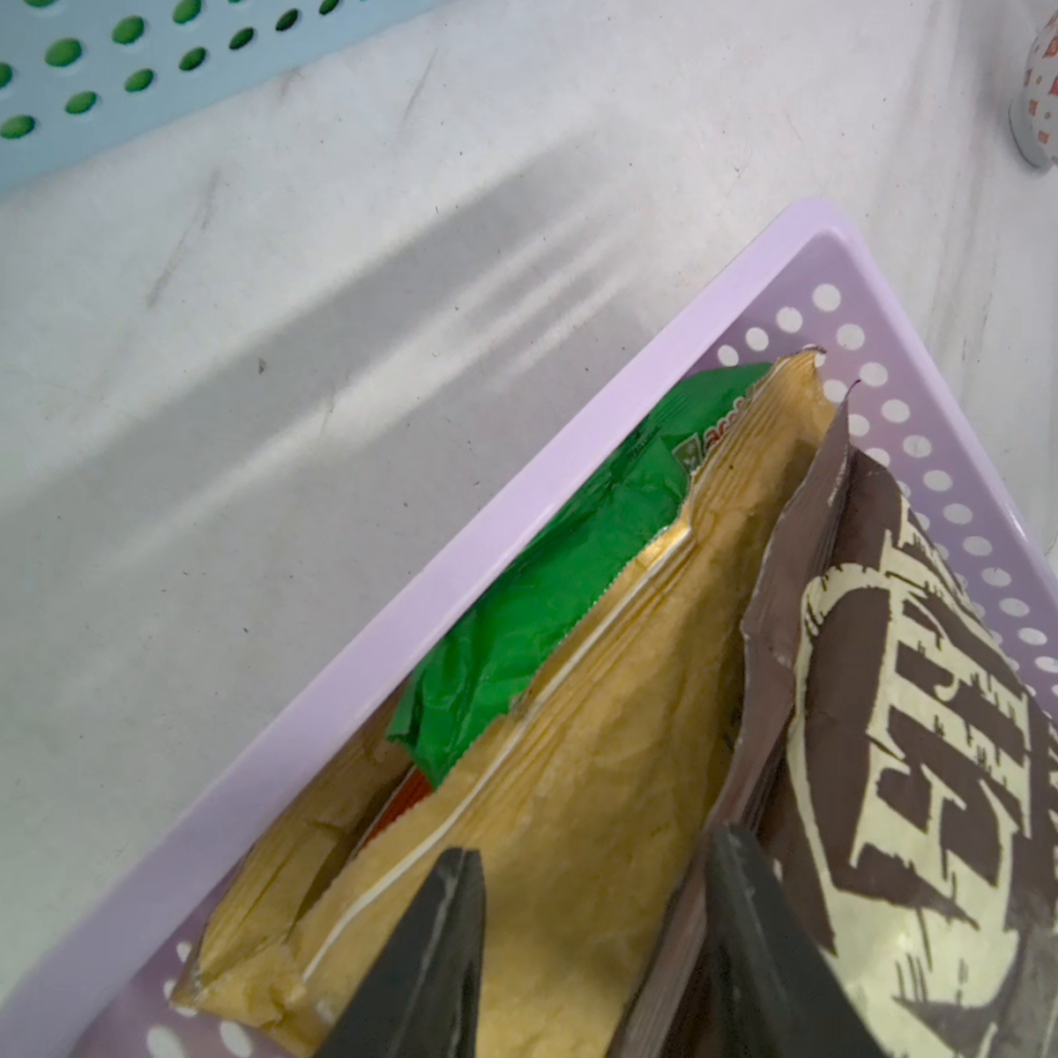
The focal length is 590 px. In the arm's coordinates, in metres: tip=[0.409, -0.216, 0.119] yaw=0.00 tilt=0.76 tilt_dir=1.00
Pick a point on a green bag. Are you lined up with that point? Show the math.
Green bag: at (555, 585)
Spot straight below the gripper: (518, 834)
Error right in the image: about 0.018 m
Error up in the image: about 0.046 m
Image right, in the arm's axes = (cos(yaw), sin(yaw)) = (cos(0.00), sin(0.00)) = (1.000, 0.000)
Image up, in the arm's axes = (-sin(yaw), cos(yaw)) = (0.000, 1.000)
Move = error right * image right + error up * image up = 0.018 * (1.000, 0.000) + 0.046 * (0.000, 1.000) = (0.018, 0.046) m
Goal = tip + move = (0.409, -0.216) + (0.018, 0.046) = (0.427, -0.170) m
Distance to move = sqrt(0.018^2 + 0.046^2) = 0.049 m
Lined up (within 0.02 m)? 0.049 >= 0.02, so no
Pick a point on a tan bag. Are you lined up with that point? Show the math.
Tan bag: at (602, 733)
Spot straight below the gripper: (518, 834)
Error right in the image: about 0.020 m
Error up in the image: about 0.016 m
Image right, in the arm's axes = (cos(yaw), sin(yaw)) = (cos(0.00), sin(0.00)) = (1.000, 0.000)
Image up, in the arm's axes = (-sin(yaw), cos(yaw)) = (0.000, 1.000)
Move = error right * image right + error up * image up = 0.020 * (1.000, 0.000) + 0.016 * (0.000, 1.000) = (0.020, 0.016) m
Goal = tip + move = (0.409, -0.216) + (0.020, 0.016) = (0.429, -0.200) m
Distance to move = sqrt(0.020^2 + 0.016^2) = 0.026 m
Lined up (within 0.02 m)? 0.026 >= 0.02, so no
